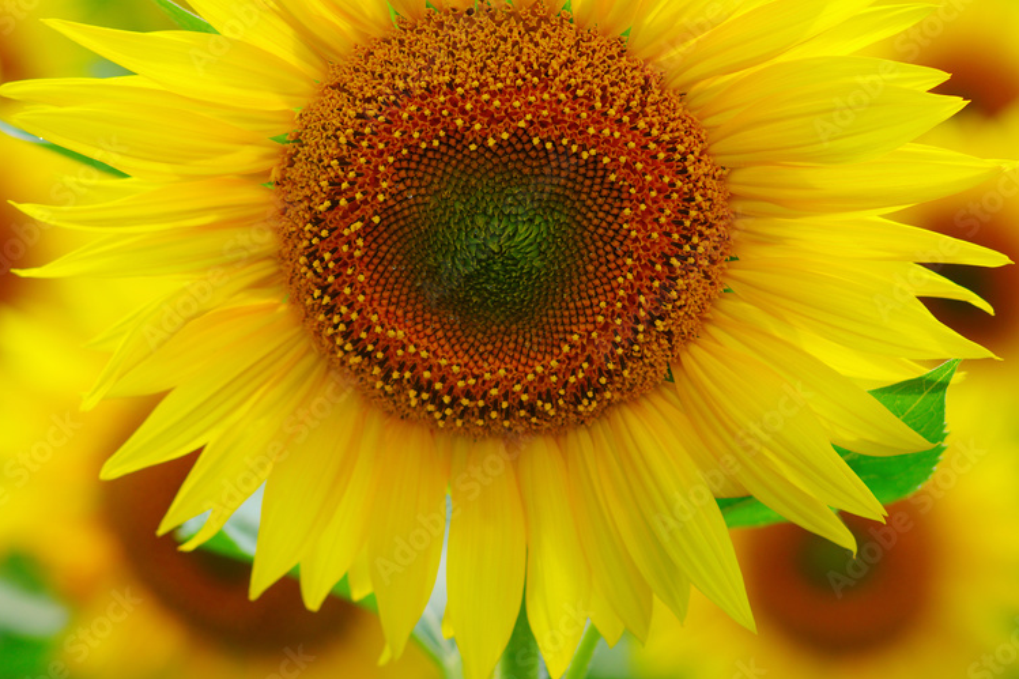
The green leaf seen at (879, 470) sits 499 millimeters from the camera.
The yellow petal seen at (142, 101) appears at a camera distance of 479 millimeters.
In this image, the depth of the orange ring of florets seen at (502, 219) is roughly 496 millimeters.
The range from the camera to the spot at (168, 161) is 486 millimeters.
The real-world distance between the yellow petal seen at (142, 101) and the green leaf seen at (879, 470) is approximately 218 millimeters.
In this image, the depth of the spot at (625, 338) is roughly 498 millimeters.
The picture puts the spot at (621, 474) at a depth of 501 millimeters.
